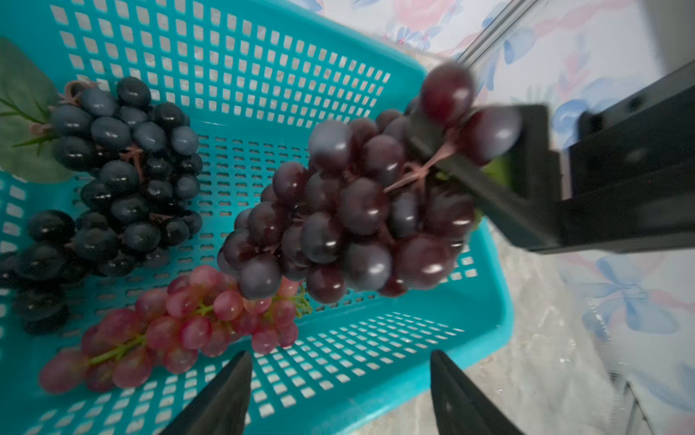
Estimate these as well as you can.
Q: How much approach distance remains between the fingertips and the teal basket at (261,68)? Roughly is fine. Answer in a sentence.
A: The approach-axis offset between the TCP and the teal basket at (261,68) is 18 cm.
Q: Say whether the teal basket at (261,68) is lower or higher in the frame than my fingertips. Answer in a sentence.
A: In the frame, the teal basket at (261,68) appears higher than the fingertips.
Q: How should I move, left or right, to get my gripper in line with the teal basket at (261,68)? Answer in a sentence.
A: To grasp the teal basket at (261,68), the jaws have to slide left.
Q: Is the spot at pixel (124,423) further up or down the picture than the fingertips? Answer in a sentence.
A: The spot at pixel (124,423) is further down in the picture.
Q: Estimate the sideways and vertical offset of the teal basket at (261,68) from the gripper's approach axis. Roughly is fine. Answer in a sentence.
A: The sideways and vertical offset from the gripper's axis to the teal basket at (261,68) is 7 cm to the left and 10 cm up.
